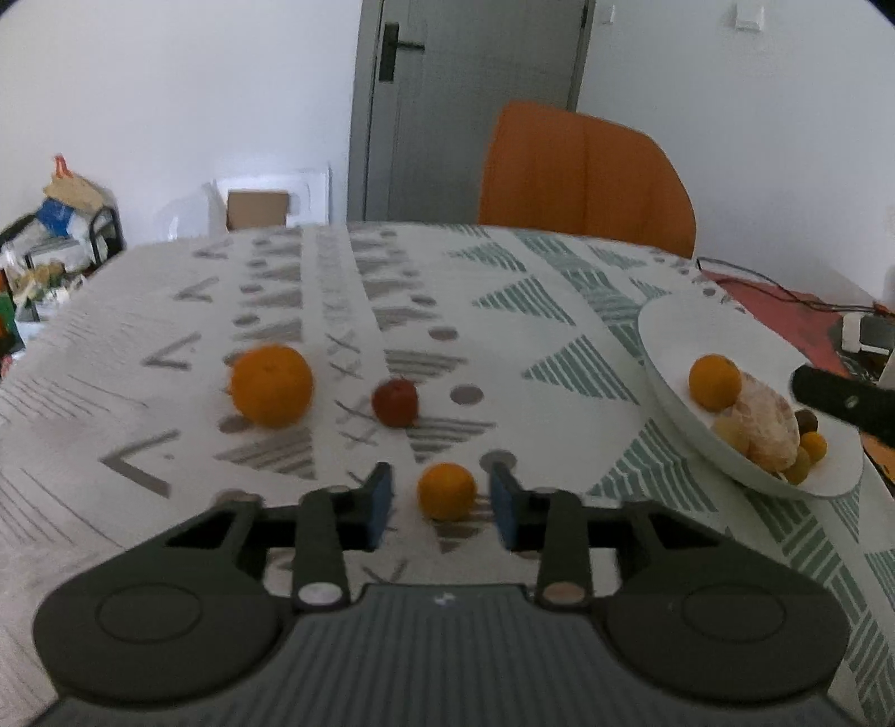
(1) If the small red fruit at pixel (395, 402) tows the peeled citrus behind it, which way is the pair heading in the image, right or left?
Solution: left
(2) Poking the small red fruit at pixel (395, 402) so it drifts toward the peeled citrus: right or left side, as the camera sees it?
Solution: left
